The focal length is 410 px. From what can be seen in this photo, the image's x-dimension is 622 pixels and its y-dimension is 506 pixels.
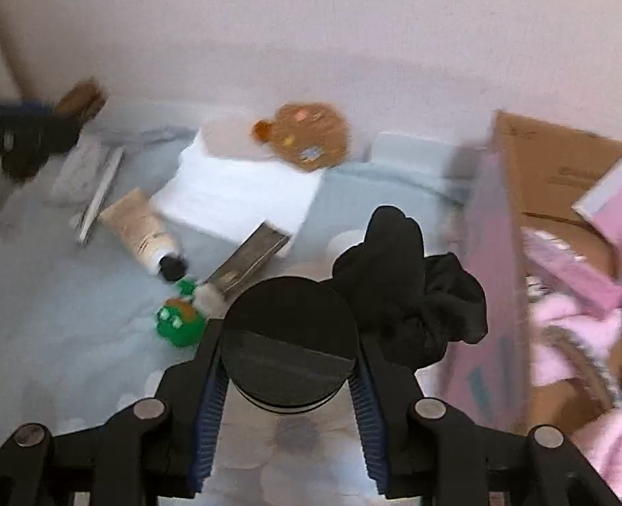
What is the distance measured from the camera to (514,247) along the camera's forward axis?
179mm

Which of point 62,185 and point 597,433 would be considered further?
point 62,185

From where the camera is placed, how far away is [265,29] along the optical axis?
27.2cm

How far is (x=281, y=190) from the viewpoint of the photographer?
323 mm

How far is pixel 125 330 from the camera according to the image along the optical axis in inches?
10.18

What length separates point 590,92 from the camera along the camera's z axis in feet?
0.777

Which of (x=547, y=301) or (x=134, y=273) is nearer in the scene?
(x=547, y=301)

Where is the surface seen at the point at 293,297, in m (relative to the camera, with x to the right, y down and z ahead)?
(-0.004, 0.011, 0.101)

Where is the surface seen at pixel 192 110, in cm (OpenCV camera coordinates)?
(-11.0, -13.2, 34.9)

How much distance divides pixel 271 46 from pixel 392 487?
302mm

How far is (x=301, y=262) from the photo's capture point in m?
0.291

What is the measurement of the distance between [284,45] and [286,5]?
3.4cm

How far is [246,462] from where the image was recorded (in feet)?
0.697

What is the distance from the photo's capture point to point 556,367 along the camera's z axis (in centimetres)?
20.7

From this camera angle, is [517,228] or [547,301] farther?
[547,301]

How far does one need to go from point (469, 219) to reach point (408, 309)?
20.0cm

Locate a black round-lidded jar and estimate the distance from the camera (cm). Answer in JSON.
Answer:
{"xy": [290, 340], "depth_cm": 9.5}

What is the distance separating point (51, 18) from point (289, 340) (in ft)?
1.312
